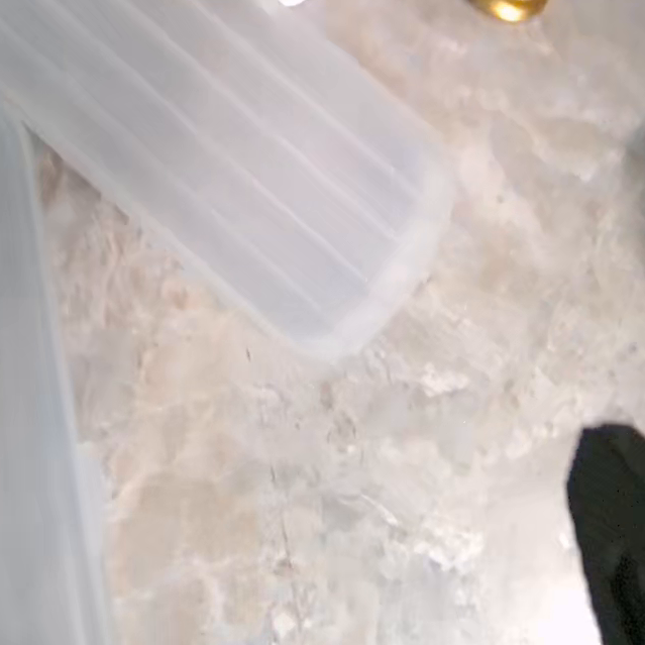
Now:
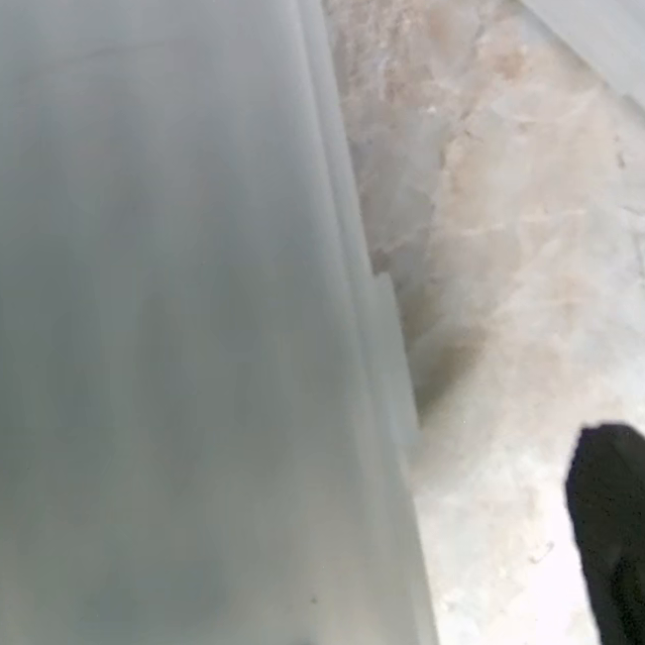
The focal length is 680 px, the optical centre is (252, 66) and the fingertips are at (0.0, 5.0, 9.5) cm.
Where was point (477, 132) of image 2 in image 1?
[161, 343]
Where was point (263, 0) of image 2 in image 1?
[20, 274]
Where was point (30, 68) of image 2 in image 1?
out of view
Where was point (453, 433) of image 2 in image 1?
[148, 548]
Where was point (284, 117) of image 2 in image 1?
[31, 345]
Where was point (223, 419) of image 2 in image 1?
out of view
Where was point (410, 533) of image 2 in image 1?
[114, 622]
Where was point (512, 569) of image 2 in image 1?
[188, 640]
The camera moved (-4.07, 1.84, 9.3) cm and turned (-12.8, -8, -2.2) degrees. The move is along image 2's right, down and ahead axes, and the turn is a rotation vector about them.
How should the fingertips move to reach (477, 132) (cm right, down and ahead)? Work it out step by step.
Same point in image 1: (161, 343)
Lens distortion: small
Corrected for the turn = (161, 343) rotated by (12.8, 8, 2.2) degrees = (252, 175)
Disparity in x = 252 - 477 = -225 px
Pixels from centre = 252 - 252 = 0 px
Depth = (focal length * move right - pixels from centre * move ahead) / disparity = (680 * (-4.07) - 0 * 9.3) / (-225) = (-2767.6 - 0) / (-225) = -2767.6 / (-225) = 12.3 cm
Right of the camera = (x - centre x) * depth / focal length = (477 - 252) * 12.3 / 680 = 4.1 cm
Down from the camera = (y - centre y) * depth / focal length = (132 - 66) * 12.3 / 680 = 1.2 cm
Offset = (right, down, depth) - fingertips = (4.1, 1.2, 12.3) - (0.0, 5.0, 9.5) = (4.1, -3.8, 2.8) cm
Between the fingers? no
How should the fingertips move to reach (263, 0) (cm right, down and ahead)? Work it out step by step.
Same point in image 1: (20, 274)
Lens distortion: small
Corrected for the turn = (20, 274) rotated by (12.8, 8, 2.2) degrees = (125, 105)
Disparity in x = 125 - 263 = -138 px
Pixels from centre = 125 - 252 = -127 px
Depth = (focal length * move right - pixels from centre * move ahead) / disparity = (680 * (-4.07) - (-127) * 9.3) / (-138) = (-2767.6 - (-1181.1)) / (-138) = -1586.5 / (-138) = 11.5 cm
Right of the camera = (x - centre x) * depth / focal length = (263 - 252) * 11.5 / 680 = 0.2 cm
Down from the camera = (y - centre y) * depth / focal length = (0 - 66) * 11.5 / 680 = -1.1 cm
Offset = (right, down, depth) - fingertips = (0.2, -1.1, 11.5) - (0.0, 5.0, 9.5) = (0.2, -6.1, 2.0) cm
Between the fingers? no
